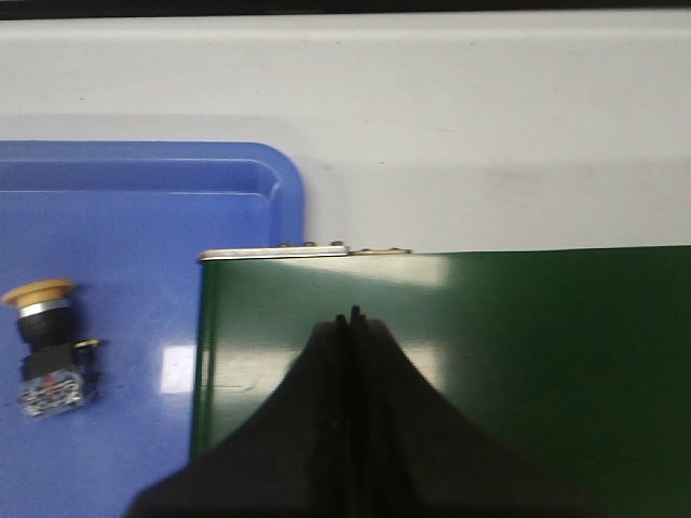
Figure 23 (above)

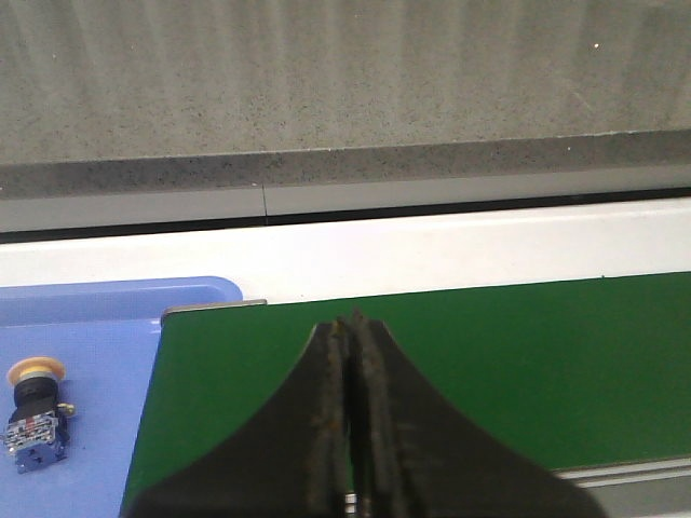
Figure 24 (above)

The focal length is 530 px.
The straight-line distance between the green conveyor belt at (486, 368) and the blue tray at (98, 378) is 29.6 centimeters.
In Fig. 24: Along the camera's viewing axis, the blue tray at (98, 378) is 42.2 centimeters out.
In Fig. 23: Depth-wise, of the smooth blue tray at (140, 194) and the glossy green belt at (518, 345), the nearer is the glossy green belt.
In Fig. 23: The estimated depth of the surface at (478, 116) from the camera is 35.2 centimeters.
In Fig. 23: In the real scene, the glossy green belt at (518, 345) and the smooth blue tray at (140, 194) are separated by 23.7 centimeters, point to point.
